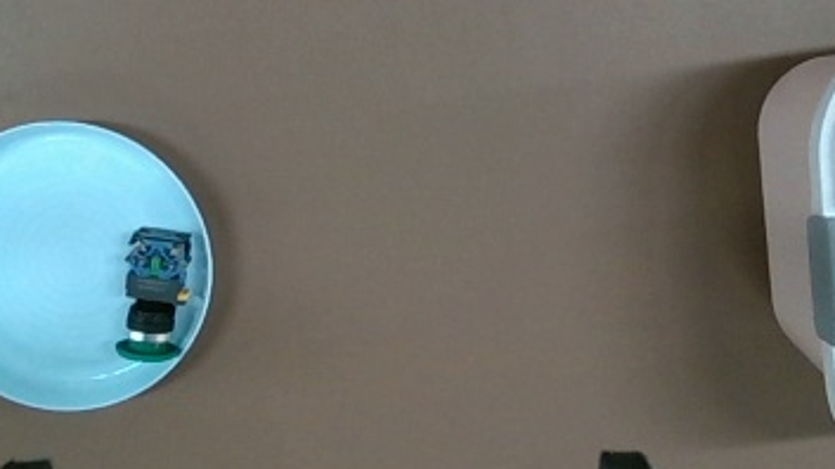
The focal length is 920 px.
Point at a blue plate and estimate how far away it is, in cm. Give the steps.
Location: (34, 214)
Edge pixels: (63, 121), (63, 408)
Apparent size = 408 - 121 = 287 px
Physical size: about 18.4 cm
Depth = focal length * physical size / apparent size = 920 * 18.4 / 287 = 59.0 cm
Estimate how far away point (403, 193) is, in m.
0.590
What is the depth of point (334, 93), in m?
0.582
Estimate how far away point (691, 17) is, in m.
0.582
